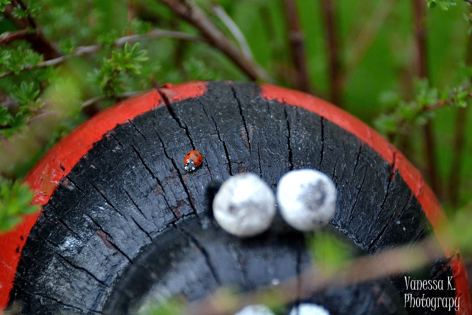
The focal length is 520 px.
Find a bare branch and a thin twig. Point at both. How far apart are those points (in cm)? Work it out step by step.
Bare branch: pixel (233, 31), depth ≈ 23.6 cm
Thin twig: pixel (456, 155), depth ≈ 27.7 cm
Gap in the image plane ≈ 13.1 cm
Depth gap = 27.7 - 23.6 = 4.1 cm
Total distance = √(gap in the image plane² + depth gap²) = √(13.1² + 4.1²) = 13.7 cm
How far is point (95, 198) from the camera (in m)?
0.154
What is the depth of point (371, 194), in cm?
15.7
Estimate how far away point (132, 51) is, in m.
0.171
